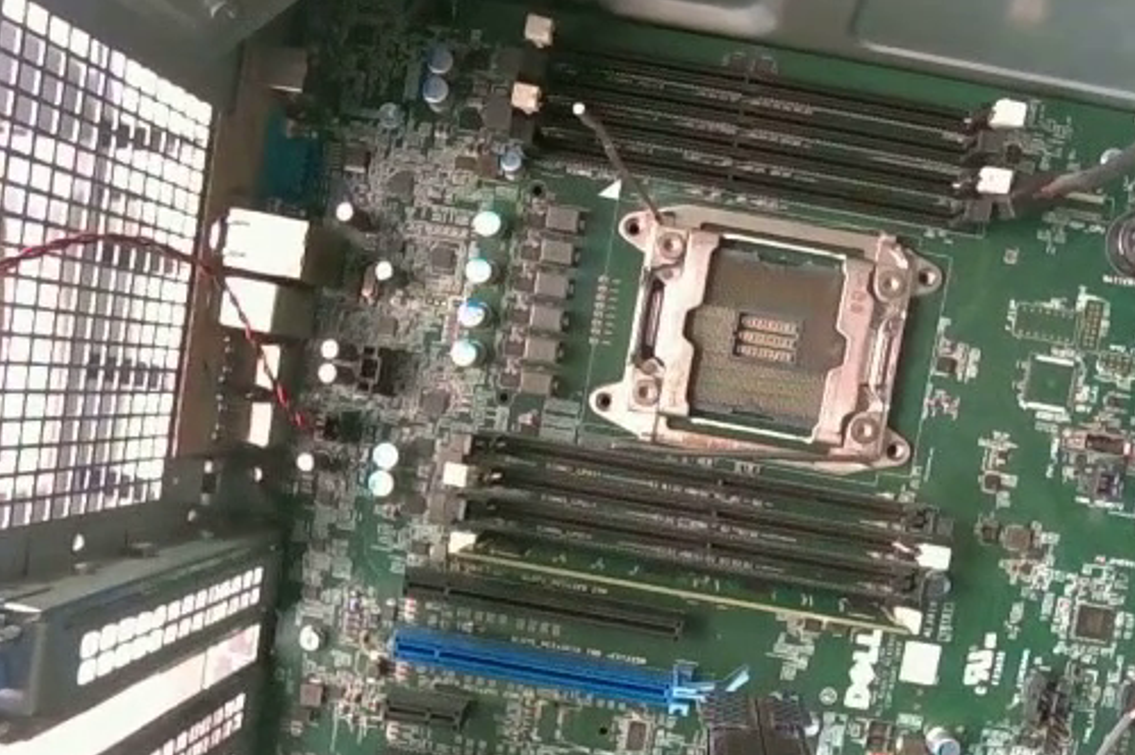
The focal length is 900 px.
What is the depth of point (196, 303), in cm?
25.4
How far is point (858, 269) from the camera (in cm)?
28.1
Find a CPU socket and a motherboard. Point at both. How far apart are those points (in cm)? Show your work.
CPU socket: pixel (767, 317), depth ~ 28.5 cm
Motherboard: pixel (708, 367), depth ~ 28.5 cm
Difference in the image plane ~ 2.5 cm
Depth difference = 28.5 - 28.5 = 0.0 cm
Straight-line distance = sqrt(difference in the image plane**2 + depth difference**2) = sqrt(2.5**2 + 0.0**2) = 2.5 cm
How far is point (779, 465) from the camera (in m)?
0.290
